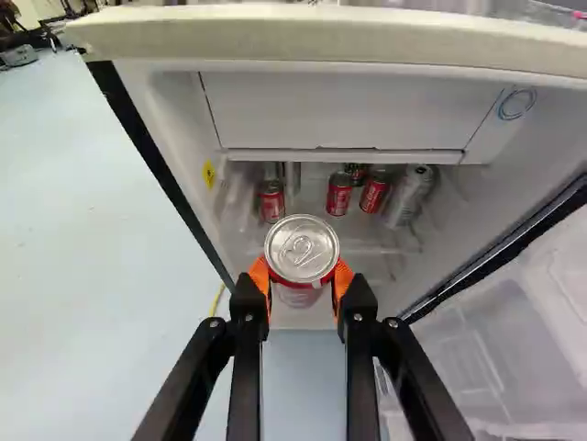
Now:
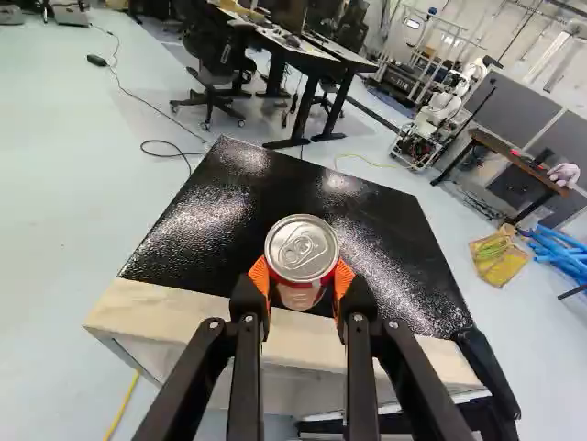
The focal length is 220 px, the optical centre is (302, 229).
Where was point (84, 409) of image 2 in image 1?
[171, 346]
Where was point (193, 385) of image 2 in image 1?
on the gripper
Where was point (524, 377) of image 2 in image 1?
out of view
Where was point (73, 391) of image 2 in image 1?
[158, 333]
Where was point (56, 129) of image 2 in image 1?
[90, 131]
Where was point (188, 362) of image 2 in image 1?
on the gripper
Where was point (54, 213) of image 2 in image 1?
[107, 196]
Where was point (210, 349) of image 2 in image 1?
on the gripper
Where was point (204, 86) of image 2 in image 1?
hidden
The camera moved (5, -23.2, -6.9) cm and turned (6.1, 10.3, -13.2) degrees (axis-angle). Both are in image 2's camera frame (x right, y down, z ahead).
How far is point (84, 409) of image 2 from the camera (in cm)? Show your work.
In image 1: (171, 346)
Lens distortion: too large to triangulate
Depth ≈ 64.9 cm
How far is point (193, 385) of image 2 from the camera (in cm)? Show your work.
In image 1: it moves with the camera, so can't triangulate
Depth ≈ 9.5 cm
